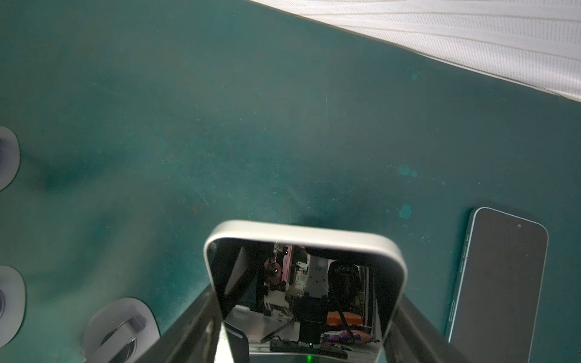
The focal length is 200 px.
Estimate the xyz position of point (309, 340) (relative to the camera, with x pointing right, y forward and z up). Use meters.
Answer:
(0.003, 0.089, -0.068)

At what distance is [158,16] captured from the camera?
0.28 metres

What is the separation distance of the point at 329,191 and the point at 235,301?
0.16 meters

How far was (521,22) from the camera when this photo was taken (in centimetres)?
19.6

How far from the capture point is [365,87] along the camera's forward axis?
24.6cm

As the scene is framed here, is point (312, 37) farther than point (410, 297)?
Yes

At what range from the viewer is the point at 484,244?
20.5cm

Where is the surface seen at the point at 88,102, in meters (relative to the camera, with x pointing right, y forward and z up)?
(-0.273, 0.260, 0.086)

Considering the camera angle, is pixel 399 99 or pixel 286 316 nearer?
pixel 286 316

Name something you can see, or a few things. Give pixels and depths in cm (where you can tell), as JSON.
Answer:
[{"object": "silver phone", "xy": [306, 269]}, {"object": "teal phone", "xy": [497, 282], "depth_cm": 20.0}]

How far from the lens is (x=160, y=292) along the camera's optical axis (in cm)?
22.1

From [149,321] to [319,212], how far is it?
0.693 ft

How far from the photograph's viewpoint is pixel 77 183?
24.4cm

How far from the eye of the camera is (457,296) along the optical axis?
0.20 meters

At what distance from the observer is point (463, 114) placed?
0.24 meters

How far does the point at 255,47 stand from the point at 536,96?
0.34 m

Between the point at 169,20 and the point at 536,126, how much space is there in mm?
469

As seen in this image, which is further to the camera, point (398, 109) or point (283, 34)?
point (283, 34)
